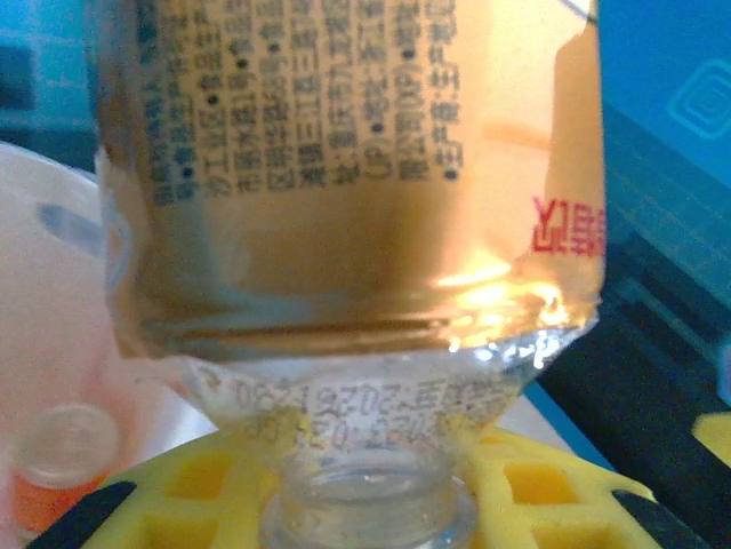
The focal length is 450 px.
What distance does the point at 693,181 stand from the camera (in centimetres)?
57.8

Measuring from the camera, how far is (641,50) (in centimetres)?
58.9

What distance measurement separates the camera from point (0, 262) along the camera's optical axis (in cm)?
27.8

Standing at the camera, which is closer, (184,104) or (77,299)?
(184,104)

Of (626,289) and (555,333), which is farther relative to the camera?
(626,289)

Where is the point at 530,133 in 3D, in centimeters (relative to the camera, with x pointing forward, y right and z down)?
(6.3, 2.4, -2.0)

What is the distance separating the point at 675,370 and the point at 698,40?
43.8cm

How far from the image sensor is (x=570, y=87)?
2.61 inches

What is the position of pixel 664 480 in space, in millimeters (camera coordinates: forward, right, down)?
(672, 456, 316)

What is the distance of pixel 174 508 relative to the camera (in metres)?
0.057

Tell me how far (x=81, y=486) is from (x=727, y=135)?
2.441 ft

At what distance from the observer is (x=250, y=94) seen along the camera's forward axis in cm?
5.6

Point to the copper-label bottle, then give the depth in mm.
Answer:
[354, 206], 57 mm

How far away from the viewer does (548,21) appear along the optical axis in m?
0.063

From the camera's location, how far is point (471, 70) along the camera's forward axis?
0.190 ft

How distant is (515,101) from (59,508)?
1.093ft

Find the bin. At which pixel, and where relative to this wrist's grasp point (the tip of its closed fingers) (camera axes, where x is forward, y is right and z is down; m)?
[57, 297], offset (0.197, -0.204, -0.018)

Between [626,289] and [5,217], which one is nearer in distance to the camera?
[5,217]

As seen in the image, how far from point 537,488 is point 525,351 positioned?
19mm
